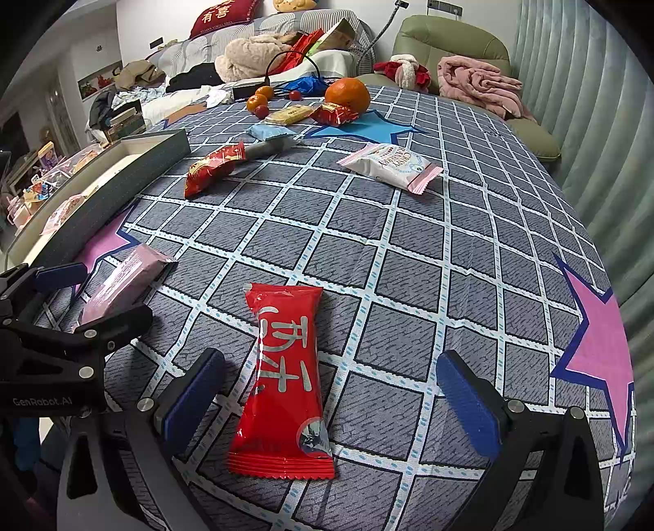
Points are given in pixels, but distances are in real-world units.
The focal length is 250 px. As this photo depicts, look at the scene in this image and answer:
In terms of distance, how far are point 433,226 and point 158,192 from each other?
25.6 cm

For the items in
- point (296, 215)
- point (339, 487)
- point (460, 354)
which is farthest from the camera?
point (296, 215)

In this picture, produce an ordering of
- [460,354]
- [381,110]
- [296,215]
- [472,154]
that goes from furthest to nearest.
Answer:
[381,110]
[472,154]
[296,215]
[460,354]

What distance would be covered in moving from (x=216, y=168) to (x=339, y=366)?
6.91 inches

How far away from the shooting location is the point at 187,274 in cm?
14.1

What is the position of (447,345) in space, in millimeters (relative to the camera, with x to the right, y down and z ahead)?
(60, 34, 116)

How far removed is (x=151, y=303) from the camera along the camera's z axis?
12.8 cm

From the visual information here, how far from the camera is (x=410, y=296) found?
0.134m

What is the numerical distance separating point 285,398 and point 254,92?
21.94 inches

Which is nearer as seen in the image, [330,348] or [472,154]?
[330,348]

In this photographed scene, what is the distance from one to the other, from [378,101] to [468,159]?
245mm

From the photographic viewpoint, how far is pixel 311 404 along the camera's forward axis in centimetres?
8.8

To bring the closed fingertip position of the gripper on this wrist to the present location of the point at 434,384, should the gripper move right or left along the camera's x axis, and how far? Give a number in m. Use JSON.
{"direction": "right", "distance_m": 0.048}

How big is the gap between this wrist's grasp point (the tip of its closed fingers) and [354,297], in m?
0.029

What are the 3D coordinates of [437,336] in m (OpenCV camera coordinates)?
(0.055, 0.029, 0.119)

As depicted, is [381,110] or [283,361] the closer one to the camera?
[283,361]

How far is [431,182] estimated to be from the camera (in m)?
0.203

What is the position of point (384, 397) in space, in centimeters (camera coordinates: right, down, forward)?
(2.4, 5.2, 10.0)

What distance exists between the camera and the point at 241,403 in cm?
9.8

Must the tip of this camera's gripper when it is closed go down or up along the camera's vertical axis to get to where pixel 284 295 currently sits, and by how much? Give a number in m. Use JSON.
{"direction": "up", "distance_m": 0.029}

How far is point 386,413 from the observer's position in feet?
0.314

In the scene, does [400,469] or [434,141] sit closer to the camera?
[400,469]

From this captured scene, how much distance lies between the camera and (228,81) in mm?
1094

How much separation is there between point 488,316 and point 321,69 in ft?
3.982

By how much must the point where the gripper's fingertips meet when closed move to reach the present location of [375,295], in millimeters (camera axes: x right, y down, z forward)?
(24, -28, 4)

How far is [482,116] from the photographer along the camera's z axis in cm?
39.9

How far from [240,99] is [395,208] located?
465 millimetres
